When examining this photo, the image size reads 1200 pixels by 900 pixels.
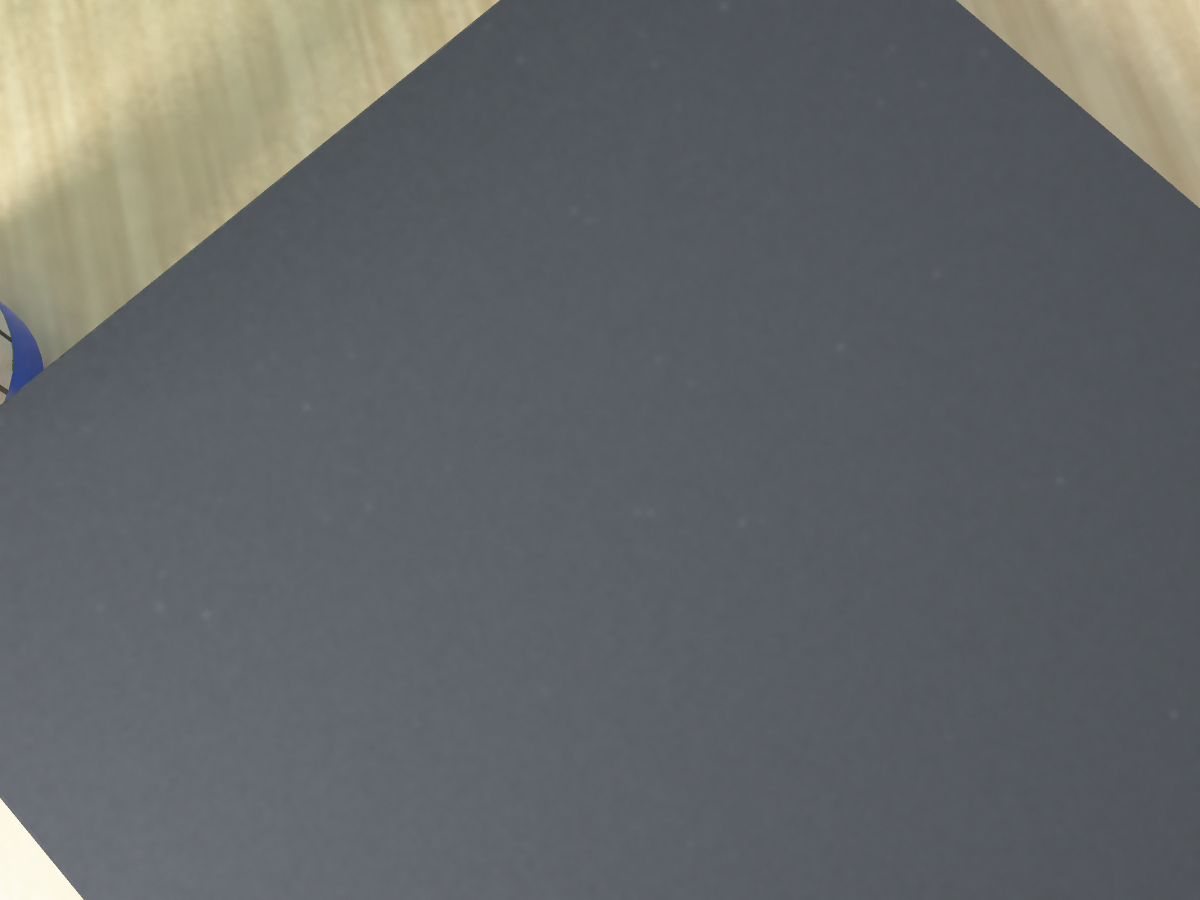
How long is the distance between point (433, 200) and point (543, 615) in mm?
75

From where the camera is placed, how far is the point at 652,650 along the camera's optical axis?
18.7cm

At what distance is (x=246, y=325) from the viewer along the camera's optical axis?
7.81 inches

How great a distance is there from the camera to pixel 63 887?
22.8cm

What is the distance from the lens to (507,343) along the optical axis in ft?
0.652

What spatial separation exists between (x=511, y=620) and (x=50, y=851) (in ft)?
0.252

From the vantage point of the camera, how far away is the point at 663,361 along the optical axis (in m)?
0.199

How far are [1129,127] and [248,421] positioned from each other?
213 mm

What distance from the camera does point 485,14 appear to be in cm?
21.5

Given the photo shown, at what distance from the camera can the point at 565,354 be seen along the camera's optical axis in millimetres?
199

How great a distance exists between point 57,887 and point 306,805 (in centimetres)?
8.4

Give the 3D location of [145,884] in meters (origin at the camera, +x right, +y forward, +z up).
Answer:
(-0.068, 0.176, -0.065)

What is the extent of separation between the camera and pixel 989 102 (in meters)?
0.213

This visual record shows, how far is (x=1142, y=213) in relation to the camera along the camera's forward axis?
20.8 cm

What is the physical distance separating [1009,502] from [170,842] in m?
0.143

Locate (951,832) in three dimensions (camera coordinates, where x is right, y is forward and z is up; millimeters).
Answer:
(54, 181, -59)

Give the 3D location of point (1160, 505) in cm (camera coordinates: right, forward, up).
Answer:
(9.3, 19.5, -0.9)

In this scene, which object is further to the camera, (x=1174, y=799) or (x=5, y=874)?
(x=5, y=874)

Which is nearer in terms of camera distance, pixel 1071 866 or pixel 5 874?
pixel 1071 866

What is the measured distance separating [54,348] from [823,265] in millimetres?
166
